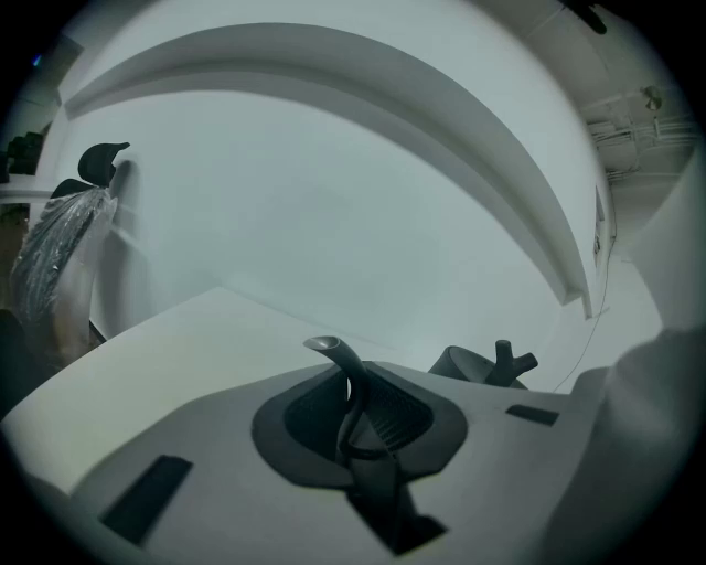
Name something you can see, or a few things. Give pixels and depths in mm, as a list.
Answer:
- thin curved strip (349, 375): 95 mm

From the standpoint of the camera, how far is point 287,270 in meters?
0.419

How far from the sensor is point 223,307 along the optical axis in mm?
331

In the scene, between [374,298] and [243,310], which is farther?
[374,298]

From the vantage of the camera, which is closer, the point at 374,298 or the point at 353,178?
the point at 353,178

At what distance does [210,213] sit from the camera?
353 mm

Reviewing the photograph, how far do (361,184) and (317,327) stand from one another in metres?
0.402

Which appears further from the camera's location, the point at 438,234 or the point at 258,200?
the point at 438,234

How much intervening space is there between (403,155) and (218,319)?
614 millimetres

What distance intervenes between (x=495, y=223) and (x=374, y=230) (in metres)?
0.466

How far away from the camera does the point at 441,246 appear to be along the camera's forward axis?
461mm

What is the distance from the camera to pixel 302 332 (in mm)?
399

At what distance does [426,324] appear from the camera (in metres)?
0.515

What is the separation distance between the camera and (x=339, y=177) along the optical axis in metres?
0.383

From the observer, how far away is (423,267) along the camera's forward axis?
46.7 cm

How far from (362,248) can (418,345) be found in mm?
382

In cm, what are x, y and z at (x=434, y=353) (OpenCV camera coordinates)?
(30.0, 26.6, 55.2)

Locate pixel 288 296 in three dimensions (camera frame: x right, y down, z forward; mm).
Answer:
(-175, 39, 434)
